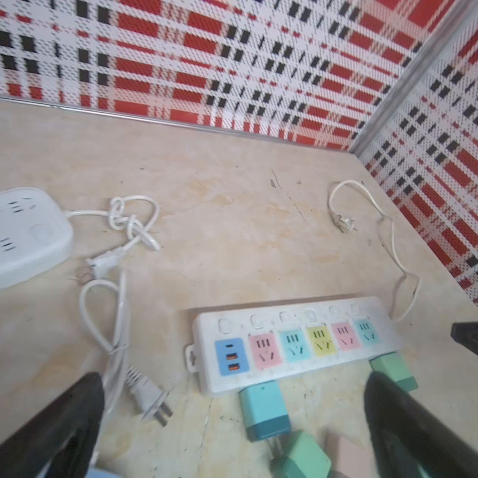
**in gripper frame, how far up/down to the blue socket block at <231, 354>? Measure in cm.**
15.0 centimeters down

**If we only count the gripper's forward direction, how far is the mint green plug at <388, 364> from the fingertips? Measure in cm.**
18.9 centimeters

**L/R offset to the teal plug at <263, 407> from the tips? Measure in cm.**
3.2 centimeters right

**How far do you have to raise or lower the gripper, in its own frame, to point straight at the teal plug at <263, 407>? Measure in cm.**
17.8 centimeters down

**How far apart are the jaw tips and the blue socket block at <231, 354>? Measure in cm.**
20.7 centimeters

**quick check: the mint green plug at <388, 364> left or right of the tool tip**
Right

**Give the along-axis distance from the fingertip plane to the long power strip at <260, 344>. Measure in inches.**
6.3 inches

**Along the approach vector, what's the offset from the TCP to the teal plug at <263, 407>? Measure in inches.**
4.2 inches

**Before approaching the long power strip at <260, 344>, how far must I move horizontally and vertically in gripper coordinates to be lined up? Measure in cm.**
3.3 centimeters right, 15.5 centimeters down

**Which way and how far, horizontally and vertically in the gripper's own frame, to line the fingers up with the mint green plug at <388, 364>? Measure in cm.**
21.2 centimeters right, 22.2 centimeters down

